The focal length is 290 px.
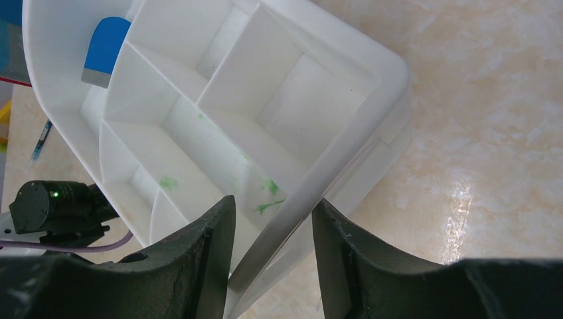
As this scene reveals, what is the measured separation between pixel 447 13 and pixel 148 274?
0.385 m

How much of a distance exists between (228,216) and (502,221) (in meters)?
0.306

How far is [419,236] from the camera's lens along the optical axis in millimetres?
325

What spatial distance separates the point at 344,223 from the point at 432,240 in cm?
27.1

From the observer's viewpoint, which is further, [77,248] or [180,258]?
[77,248]

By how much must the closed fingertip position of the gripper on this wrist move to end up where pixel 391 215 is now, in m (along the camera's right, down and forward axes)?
(0.133, 0.043, 0.189)

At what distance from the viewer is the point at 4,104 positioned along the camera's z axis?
0.713m

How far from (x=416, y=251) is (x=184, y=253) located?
1.046 ft

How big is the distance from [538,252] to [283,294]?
29.0 centimetres

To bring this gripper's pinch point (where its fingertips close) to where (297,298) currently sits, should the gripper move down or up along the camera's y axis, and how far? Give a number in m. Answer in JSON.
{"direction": "down", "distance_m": 0.164}

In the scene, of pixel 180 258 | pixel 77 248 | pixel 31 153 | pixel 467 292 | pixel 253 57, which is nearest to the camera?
pixel 467 292

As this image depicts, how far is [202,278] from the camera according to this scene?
0.264 ft

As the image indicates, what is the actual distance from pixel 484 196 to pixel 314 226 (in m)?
0.255

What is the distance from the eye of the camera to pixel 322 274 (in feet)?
0.379

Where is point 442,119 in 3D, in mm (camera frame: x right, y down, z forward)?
(179, -47, 317)

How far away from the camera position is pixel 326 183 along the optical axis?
0.398 ft

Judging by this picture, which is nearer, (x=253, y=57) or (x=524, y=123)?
(x=253, y=57)

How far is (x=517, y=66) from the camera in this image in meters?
0.290

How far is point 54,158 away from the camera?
0.617m

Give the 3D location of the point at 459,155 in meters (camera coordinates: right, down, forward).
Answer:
(0.193, -0.007, 0.310)

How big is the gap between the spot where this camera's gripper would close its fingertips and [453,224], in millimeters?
256

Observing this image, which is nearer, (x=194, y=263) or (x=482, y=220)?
(x=194, y=263)

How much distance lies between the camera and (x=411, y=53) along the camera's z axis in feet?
1.084

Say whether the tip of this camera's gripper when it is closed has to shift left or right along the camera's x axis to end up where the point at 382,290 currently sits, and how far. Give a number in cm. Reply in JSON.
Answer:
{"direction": "right", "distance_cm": 2.3}

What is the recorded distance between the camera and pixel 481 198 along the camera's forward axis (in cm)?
30.1

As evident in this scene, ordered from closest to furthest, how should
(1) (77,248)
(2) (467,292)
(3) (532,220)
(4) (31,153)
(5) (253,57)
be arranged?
(2) (467,292), (5) (253,57), (3) (532,220), (1) (77,248), (4) (31,153)

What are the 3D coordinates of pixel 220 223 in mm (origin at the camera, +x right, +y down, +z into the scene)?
(-23, 23, 105)
